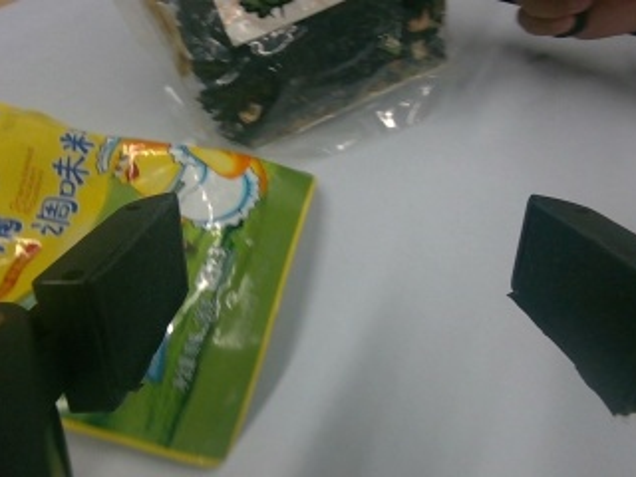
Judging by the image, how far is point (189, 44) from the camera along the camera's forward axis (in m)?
0.210

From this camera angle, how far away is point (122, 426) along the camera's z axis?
144 mm

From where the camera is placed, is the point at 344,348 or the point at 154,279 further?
the point at 344,348

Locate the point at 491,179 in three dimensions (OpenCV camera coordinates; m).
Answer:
(0.100, -0.034, 0.247)

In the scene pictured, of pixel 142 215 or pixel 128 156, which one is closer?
pixel 142 215

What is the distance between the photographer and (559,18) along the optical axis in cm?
27.5

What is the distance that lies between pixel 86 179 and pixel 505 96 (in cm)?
26.9

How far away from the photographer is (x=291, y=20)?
21.9 centimetres

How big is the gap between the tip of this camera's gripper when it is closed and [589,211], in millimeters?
55

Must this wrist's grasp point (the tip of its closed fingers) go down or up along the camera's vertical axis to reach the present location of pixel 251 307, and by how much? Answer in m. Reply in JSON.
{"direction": "down", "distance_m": 0.030}

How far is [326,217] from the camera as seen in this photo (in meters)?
0.221

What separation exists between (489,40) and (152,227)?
35.2 cm

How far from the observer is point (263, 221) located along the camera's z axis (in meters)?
0.184

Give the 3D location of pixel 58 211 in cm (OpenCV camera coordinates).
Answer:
(-11.6, -1.2, 19.3)

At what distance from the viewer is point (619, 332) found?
0.245 ft

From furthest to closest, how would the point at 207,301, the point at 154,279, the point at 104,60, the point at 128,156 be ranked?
1. the point at 104,60
2. the point at 128,156
3. the point at 207,301
4. the point at 154,279

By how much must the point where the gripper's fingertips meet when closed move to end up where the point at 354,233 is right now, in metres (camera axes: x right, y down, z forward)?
(0.013, 0.002, 0.108)

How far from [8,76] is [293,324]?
0.851 ft

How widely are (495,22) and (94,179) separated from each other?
1.139 feet

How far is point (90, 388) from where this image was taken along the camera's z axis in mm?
72

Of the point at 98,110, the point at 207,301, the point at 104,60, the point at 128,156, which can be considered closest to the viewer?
the point at 207,301

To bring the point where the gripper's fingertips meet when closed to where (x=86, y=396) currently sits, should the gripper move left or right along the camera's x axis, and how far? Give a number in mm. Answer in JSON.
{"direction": "left", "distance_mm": 45}

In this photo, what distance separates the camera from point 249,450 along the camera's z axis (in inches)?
6.00

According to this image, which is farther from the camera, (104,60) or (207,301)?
(104,60)

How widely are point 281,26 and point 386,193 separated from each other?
10.2cm

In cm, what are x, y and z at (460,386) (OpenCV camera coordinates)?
(5.7, 5.9, 17.1)

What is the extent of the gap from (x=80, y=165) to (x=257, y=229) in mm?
91
